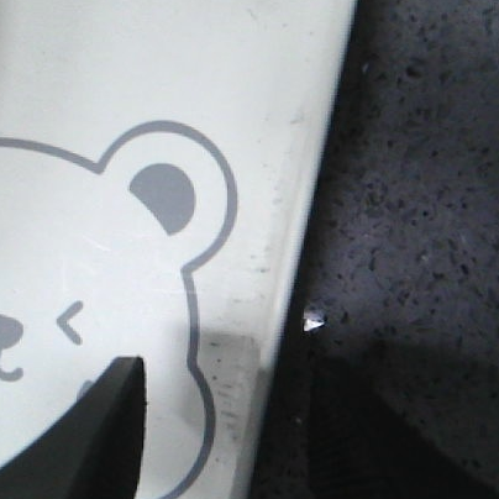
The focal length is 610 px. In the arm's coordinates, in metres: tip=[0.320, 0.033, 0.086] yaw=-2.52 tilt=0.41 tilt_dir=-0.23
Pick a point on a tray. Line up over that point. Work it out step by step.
Tray: pixel (84, 96)
Spot straight below the gripper: (248, 386)
Error right in the image ~ -0.044 m
Error up in the image ~ 0.064 m
Image right, in the arm's axes = (cos(yaw), sin(yaw)) = (cos(-2.52), sin(-2.52)) = (-0.813, -0.582)
Image up, in the arm's axes = (-sin(yaw), cos(yaw)) = (0.582, -0.813)
Move = error right * image right + error up * image up = -0.044 * (-0.813, -0.582) + 0.064 * (0.582, -0.813) = (0.073, -0.026) m
Goal = tip + move = (0.320, 0.033) + (0.073, -0.026) = (0.393, 0.007) m
Length of the move = sqrt(0.073**2 + (-0.026)**2) = 0.077 m
Lined up before the move (within 0.02 m)? 0.077 >= 0.02, so no
